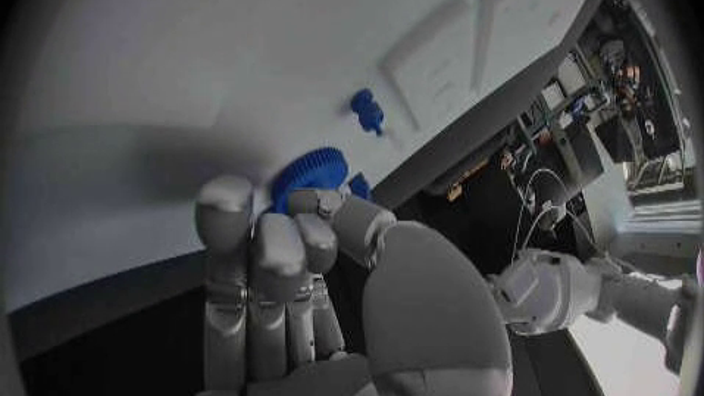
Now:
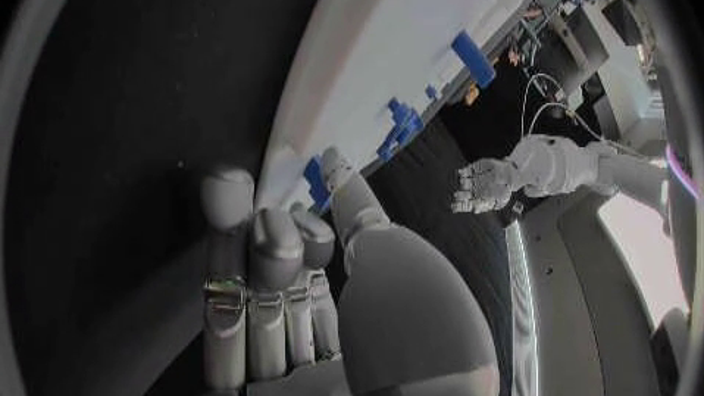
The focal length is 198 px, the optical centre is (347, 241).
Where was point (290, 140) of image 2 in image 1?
moved
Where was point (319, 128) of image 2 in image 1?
moved
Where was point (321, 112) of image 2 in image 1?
moved
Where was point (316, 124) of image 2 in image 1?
moved
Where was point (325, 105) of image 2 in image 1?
moved
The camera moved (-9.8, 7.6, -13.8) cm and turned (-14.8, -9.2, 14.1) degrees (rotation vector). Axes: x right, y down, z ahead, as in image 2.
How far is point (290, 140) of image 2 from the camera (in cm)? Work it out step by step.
Same point in image 1: it moved, so can't triangulate
Estimated depth ≈ 7.7 cm
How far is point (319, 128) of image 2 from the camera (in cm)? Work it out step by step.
Same point in image 1: it moved, so can't triangulate
Estimated depth ≈ 7.4 cm
